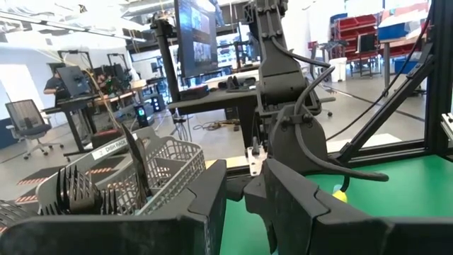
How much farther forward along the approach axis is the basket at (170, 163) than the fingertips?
12.4 inches
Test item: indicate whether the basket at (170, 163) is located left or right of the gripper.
Left
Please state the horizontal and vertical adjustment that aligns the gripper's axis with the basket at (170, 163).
5.0 inches left, then 6.6 inches down
